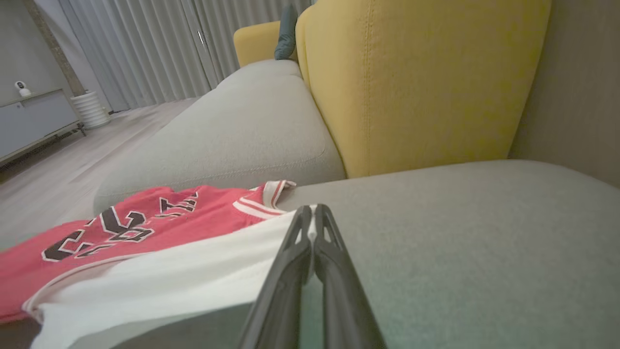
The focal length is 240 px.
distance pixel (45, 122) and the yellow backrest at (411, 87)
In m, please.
3.112 metres
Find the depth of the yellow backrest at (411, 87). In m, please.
0.359 metres
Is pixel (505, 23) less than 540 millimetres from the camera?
yep
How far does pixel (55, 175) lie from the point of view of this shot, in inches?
63.7 inches
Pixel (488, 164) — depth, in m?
0.343 metres
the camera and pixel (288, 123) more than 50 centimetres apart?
yep
